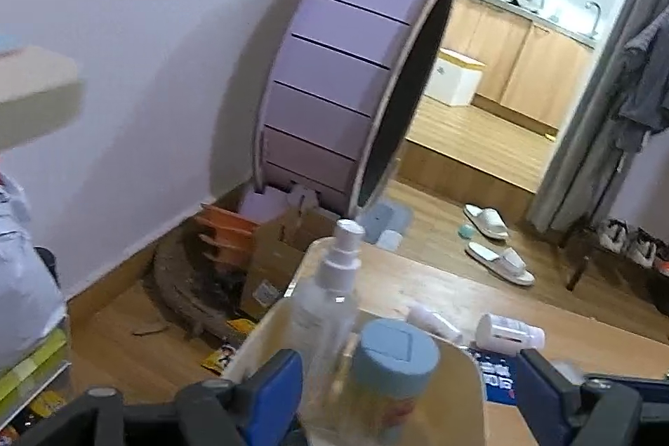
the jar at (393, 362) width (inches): 1.7
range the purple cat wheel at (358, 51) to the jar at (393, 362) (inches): 37.0
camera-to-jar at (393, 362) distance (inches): 11.2
